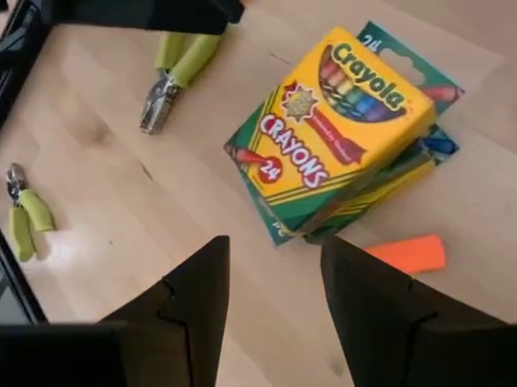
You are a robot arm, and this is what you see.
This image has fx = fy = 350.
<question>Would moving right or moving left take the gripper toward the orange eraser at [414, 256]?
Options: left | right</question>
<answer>right</answer>
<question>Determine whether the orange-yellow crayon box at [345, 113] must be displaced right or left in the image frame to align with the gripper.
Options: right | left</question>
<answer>left</answer>
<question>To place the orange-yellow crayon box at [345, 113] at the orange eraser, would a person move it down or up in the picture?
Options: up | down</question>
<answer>down</answer>
